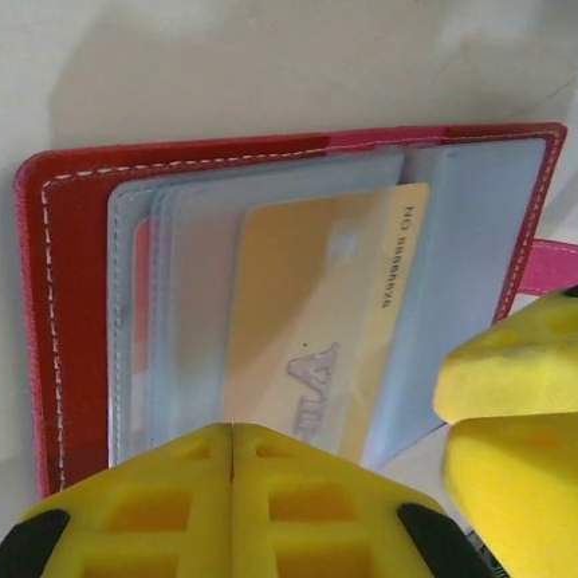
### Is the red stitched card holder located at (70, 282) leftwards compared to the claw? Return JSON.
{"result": true}

